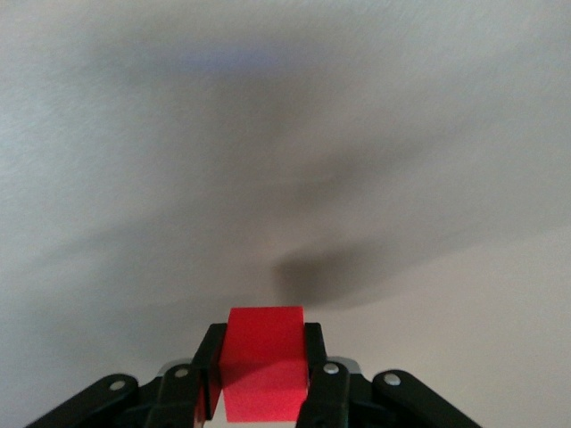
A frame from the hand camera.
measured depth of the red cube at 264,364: 13.5 cm
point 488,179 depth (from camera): 16.0 cm
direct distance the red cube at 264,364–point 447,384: 16.9 cm
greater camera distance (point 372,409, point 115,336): Point 115,336
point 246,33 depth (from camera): 13.0 cm
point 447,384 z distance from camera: 23.8 cm
